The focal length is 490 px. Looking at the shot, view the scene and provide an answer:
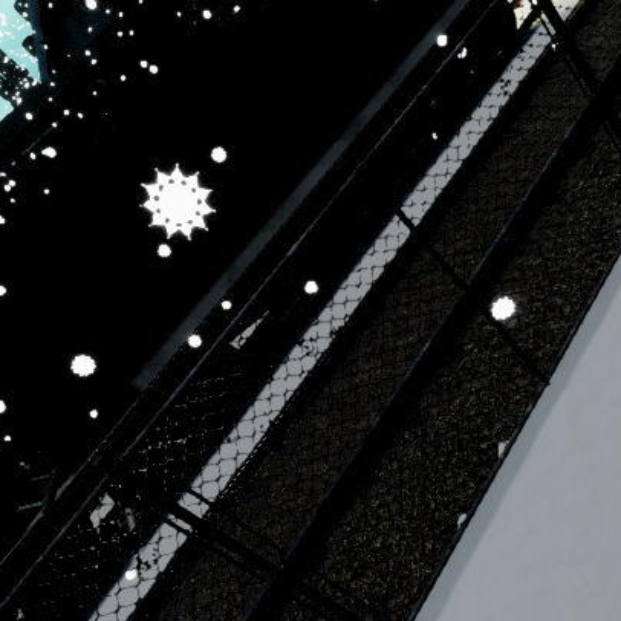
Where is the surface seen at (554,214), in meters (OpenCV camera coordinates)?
(2.49, -0.95, 4.95)

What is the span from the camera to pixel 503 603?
2697 millimetres

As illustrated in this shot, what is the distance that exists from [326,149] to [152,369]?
4755 mm

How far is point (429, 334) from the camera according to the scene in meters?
5.21

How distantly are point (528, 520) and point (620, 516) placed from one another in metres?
0.53

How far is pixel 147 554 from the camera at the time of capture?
6821 mm

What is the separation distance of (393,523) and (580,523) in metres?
1.35

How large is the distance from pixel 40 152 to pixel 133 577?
813 inches

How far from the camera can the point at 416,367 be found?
2986 mm

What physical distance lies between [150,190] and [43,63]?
39.1 meters

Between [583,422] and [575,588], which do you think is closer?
[575,588]

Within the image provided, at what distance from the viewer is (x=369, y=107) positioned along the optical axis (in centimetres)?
924

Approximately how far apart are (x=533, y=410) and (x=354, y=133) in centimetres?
677

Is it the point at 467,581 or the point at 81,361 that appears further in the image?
the point at 81,361

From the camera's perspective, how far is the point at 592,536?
268 centimetres

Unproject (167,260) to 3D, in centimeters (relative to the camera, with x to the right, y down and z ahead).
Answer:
(-214, -71, 774)

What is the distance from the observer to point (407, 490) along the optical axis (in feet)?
12.3

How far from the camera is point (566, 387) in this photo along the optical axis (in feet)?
11.2

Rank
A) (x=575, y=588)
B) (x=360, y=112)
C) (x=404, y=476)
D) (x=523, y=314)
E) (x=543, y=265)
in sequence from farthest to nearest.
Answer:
(x=360, y=112) → (x=543, y=265) → (x=523, y=314) → (x=404, y=476) → (x=575, y=588)

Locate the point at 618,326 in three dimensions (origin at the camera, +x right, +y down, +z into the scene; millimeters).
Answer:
(2314, 127, 3519)

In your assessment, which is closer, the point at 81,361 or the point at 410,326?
the point at 81,361

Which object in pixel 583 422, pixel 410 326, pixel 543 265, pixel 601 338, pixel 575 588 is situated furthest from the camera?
pixel 410 326

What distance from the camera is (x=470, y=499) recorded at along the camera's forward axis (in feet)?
10.8
